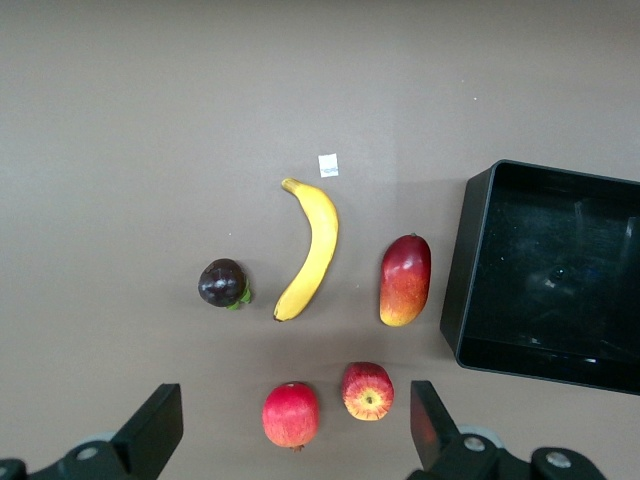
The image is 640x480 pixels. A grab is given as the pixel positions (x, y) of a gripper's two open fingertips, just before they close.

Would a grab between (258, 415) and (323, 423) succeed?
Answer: Yes

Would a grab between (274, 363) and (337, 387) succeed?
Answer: No

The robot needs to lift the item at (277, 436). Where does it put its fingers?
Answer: [[258, 407], [324, 418]]

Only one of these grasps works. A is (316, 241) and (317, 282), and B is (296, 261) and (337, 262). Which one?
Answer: B

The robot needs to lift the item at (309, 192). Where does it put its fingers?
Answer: [[301, 250], [341, 253]]

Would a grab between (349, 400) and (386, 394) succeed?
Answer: No

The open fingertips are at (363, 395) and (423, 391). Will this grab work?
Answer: No

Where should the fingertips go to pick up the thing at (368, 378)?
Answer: [[335, 396], [399, 381]]

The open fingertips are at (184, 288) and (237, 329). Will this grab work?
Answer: No

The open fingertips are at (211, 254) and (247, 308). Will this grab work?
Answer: Yes

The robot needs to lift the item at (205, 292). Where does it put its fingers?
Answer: [[205, 258], [244, 309]]

